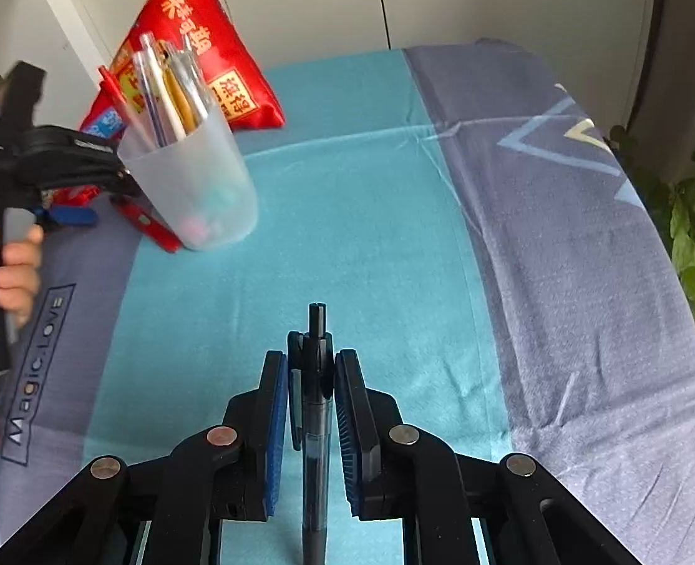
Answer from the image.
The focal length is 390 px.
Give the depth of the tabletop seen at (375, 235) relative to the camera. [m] 0.248 m
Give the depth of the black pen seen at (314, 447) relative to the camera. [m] 0.119 m
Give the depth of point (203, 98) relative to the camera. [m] 0.191 m
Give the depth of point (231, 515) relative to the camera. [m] 0.064 m
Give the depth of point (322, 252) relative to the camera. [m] 0.248 m
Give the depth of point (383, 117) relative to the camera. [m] 0.316 m
